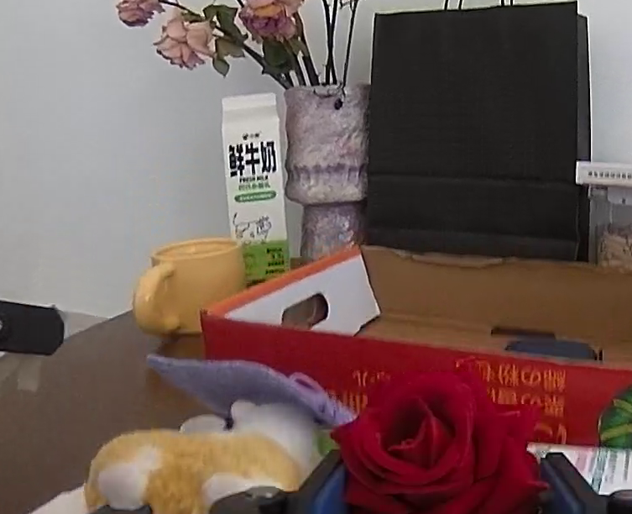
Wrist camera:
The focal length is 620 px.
Prompt: At what distance from the camera does the spot at (500, 34) appear?
A. 63.7 centimetres
B. 31.1 centimetres
C. 130.3 centimetres
D. 15.2 centimetres
Response: A

Prompt: From where this photo was taken, how far away is the spot at (308, 193)?
A. 77.7 centimetres
B. 115.7 centimetres
C. 52.2 centimetres
D. 35.0 centimetres
Response: A

Prompt: From where this photo was taken, how far away is the spot at (470, 239)?
A. 100.2 centimetres
B. 69.2 centimetres
C. 47.7 centimetres
D. 32.9 centimetres
Response: B

Prompt: Given the spot at (285, 227) and the spot at (377, 492), return the one farther from the camera.
A. the spot at (377, 492)
B. the spot at (285, 227)
Response: B

